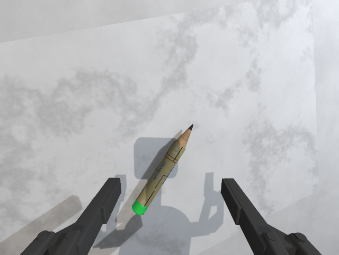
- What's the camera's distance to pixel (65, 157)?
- 0.148 m
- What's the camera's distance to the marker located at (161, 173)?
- 0.161 m
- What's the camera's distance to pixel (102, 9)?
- 0.137 m
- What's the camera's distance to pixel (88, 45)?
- 0.138 m
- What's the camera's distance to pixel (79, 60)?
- 0.138 m
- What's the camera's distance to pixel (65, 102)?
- 0.141 m
